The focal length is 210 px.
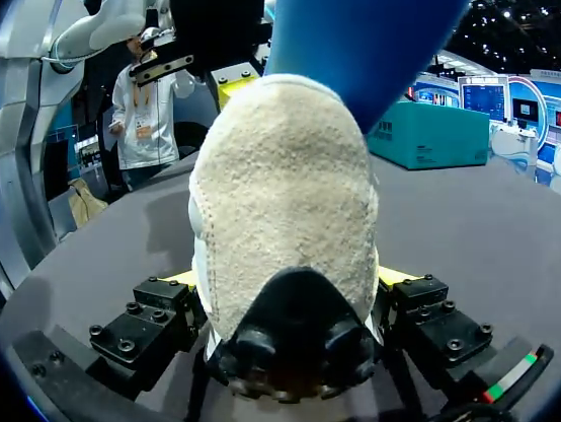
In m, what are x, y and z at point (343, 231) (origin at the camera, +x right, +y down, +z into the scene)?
(0.018, 0.006, 0.060)

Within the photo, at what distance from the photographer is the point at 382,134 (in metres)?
0.463

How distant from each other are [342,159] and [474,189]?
1.208 ft

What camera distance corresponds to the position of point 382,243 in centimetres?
18.0

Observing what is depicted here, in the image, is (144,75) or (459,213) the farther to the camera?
(459,213)

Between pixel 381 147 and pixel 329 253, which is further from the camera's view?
pixel 381 147

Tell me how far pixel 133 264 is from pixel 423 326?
231 millimetres

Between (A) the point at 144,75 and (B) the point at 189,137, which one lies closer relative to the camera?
(A) the point at 144,75

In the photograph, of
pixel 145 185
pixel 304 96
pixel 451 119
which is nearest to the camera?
pixel 304 96

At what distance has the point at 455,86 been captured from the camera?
4.300 meters

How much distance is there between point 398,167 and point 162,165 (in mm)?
1177

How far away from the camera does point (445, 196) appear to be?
0.249 meters

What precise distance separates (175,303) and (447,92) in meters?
7.800

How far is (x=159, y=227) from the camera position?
0.245m

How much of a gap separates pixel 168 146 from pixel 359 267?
1.269 meters

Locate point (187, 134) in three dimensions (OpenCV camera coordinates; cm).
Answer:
(-115.8, -91.7, 236.2)

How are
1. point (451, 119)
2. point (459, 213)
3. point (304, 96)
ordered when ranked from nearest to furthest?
point (304, 96), point (459, 213), point (451, 119)

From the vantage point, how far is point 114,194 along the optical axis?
2.504 meters

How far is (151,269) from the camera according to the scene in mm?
170

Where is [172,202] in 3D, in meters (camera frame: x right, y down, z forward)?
(-0.179, -0.011, 0.325)

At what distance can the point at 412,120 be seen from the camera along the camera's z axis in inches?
12.98

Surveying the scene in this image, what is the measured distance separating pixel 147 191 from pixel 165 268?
1.002 feet

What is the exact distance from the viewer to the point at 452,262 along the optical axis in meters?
0.135
